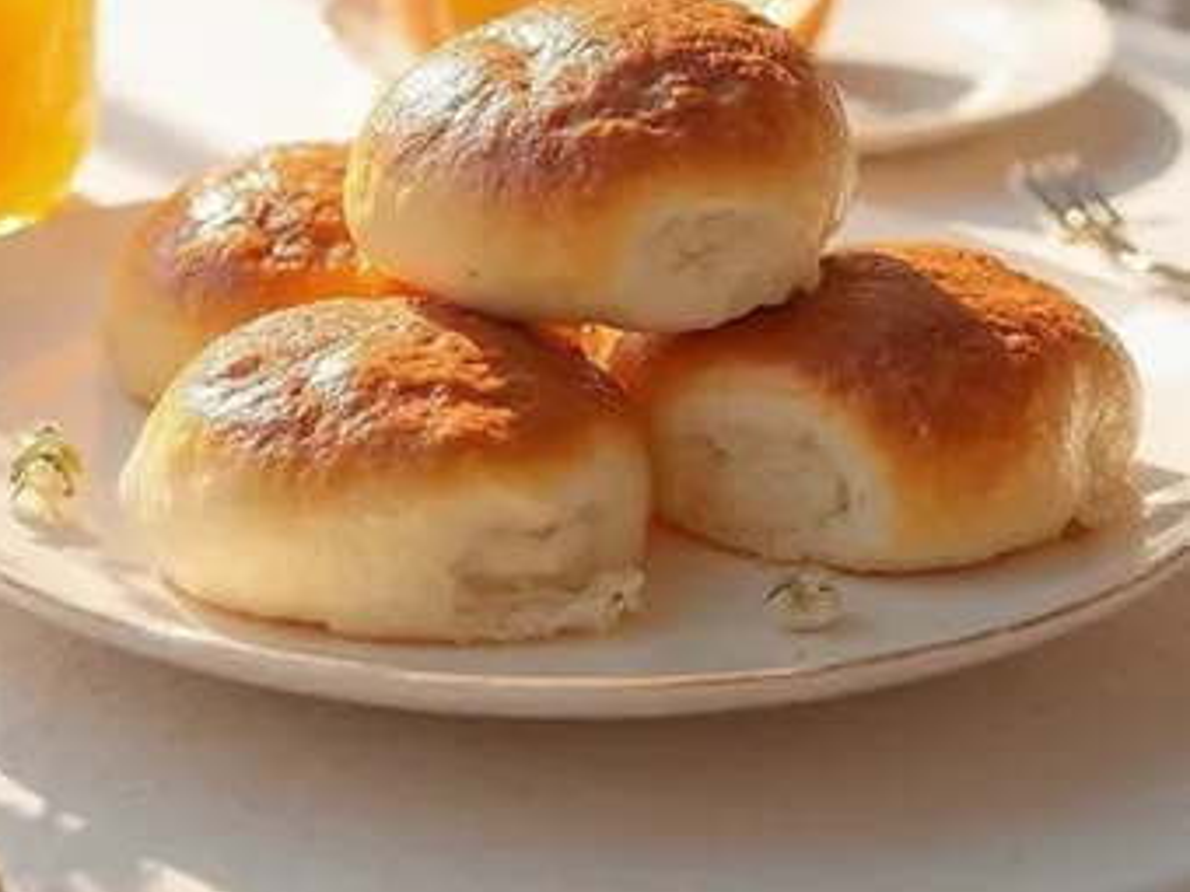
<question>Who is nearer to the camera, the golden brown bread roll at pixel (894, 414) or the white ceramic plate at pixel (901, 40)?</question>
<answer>The golden brown bread roll is the nearer one.</answer>
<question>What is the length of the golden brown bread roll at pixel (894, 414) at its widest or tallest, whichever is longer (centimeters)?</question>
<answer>Looks like 9.4 cm.</answer>
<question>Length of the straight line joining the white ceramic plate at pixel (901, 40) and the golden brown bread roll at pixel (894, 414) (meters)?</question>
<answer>The distance is about 0.414 m.</answer>
